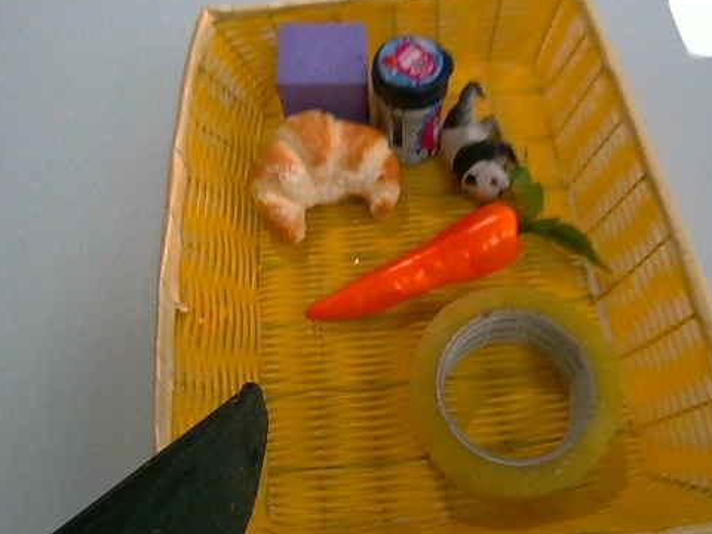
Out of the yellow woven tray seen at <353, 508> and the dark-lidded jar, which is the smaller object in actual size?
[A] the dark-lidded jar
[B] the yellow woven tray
A
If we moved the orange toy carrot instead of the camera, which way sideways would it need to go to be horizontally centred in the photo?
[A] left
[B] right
A
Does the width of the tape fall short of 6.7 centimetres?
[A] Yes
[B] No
B
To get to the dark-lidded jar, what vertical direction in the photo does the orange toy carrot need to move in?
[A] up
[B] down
A
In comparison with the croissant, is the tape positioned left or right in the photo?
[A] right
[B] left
A
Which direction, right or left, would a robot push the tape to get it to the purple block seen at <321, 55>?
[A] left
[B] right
A
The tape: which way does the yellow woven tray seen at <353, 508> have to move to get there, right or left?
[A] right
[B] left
A
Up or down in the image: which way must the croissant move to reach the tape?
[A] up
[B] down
B
